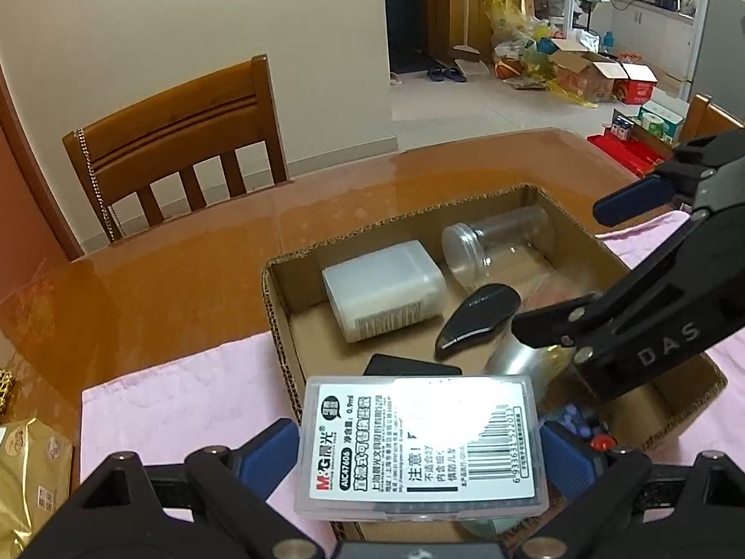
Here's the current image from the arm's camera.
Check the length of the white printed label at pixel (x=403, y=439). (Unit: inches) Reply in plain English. The real-world length of the white printed label at pixel (x=403, y=439) comes to approximately 2.9 inches.
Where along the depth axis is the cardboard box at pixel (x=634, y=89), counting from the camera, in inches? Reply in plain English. The cardboard box at pixel (x=634, y=89) lies at roughly 103.2 inches from the camera.
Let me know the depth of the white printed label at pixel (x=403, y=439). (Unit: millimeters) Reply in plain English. The distance from the camera to the white printed label at pixel (x=403, y=439) is 139 millimeters.
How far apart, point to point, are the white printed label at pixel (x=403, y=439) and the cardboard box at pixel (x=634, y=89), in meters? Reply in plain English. Between the white printed label at pixel (x=403, y=439) and the cardboard box at pixel (x=634, y=89), the distance is 3.533 meters.
